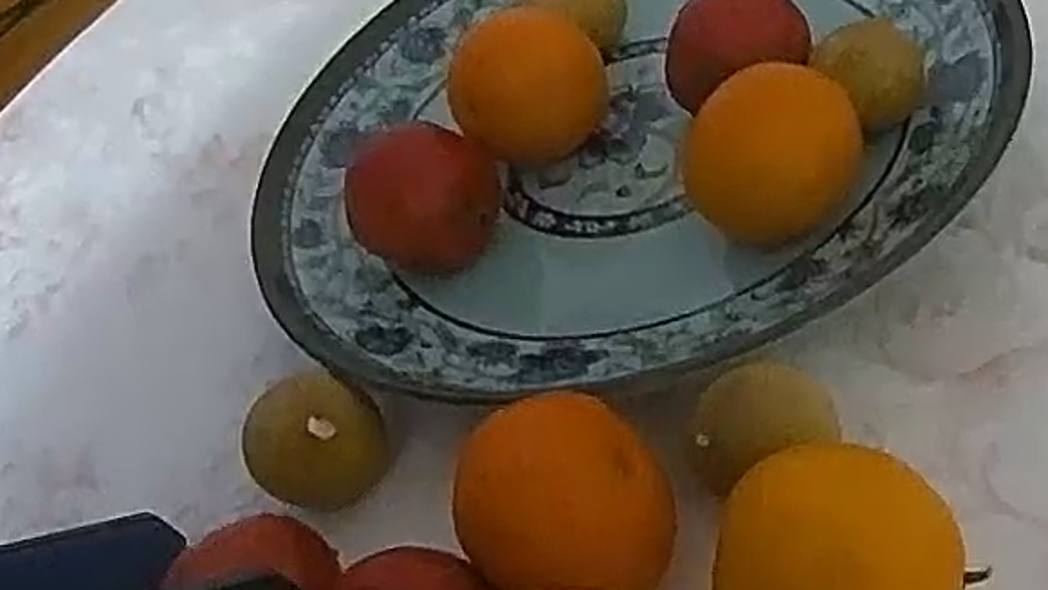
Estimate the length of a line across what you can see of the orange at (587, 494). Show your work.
Physical span ≈ 3.3 cm
Edge pixels: (451, 498), (671, 492)
Span in the image = sqrt((671 - 451)^2 + (498 - 492)^2) = 220 px
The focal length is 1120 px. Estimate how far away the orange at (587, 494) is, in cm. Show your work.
Distance from the camera = focal length * physical span / span in the image = 1120 * 3.3 / 220 = 16.8 cm
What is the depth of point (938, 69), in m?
0.22
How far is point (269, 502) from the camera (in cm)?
21.6
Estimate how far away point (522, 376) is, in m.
0.20
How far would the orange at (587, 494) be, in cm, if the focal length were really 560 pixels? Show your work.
Distance from the camera = focal length * physical span / span in the image = 560 * 3.3 / 220 = 8.4 cm
